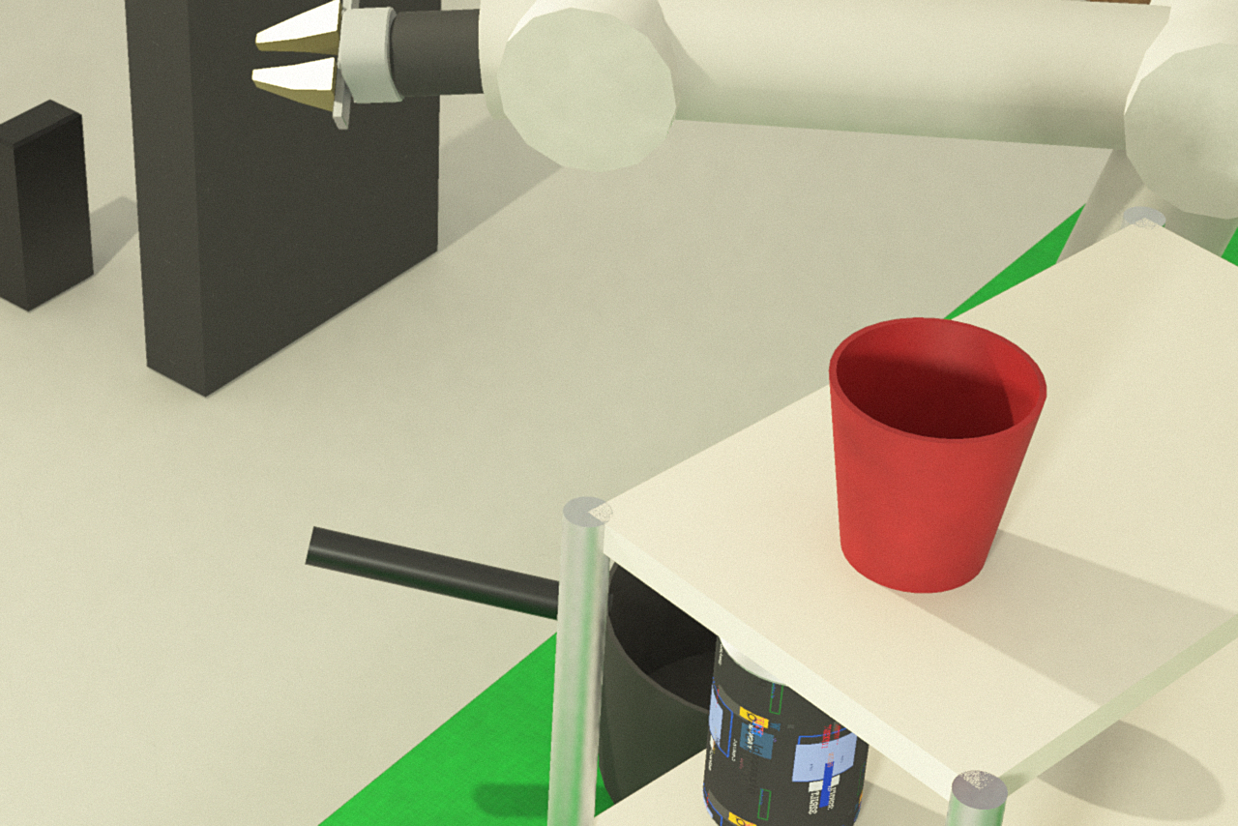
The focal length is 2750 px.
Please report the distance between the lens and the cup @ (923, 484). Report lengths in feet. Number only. 3.5
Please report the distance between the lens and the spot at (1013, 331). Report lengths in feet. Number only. 4.2
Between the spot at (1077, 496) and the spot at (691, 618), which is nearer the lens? spot at (1077, 496)
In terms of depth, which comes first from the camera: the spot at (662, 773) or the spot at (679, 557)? spot at (679, 557)
